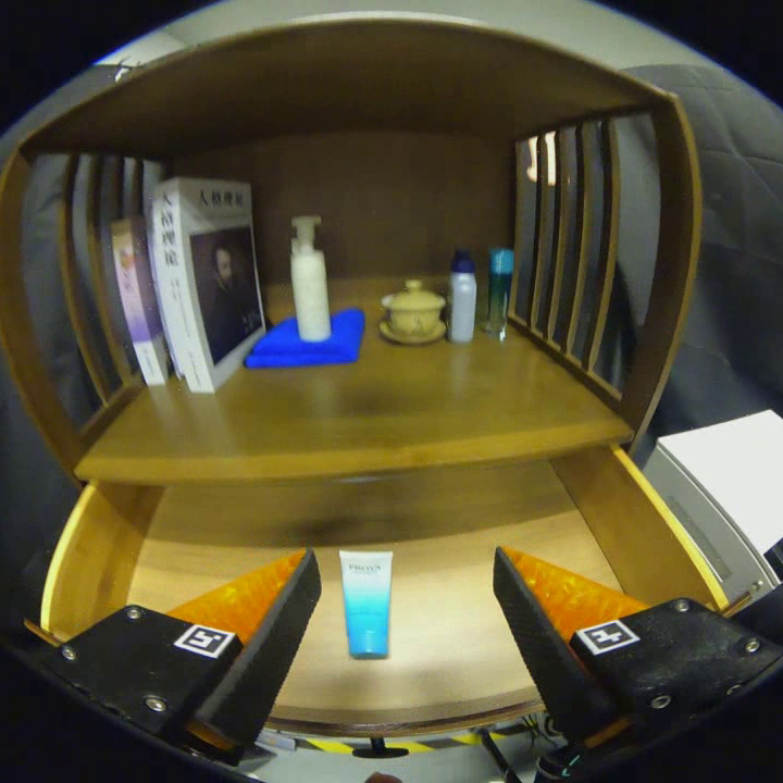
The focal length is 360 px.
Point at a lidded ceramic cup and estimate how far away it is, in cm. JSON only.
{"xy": [413, 312], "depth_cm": 41.3}
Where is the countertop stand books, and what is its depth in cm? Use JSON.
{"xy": [202, 283], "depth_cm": 30.3}
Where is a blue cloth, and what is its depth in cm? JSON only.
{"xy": [308, 340], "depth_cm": 42.3}
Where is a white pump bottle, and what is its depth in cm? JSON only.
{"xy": [308, 281], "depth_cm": 39.4}
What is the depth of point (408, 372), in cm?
38.6
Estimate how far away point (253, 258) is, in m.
0.412
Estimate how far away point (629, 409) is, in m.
0.285
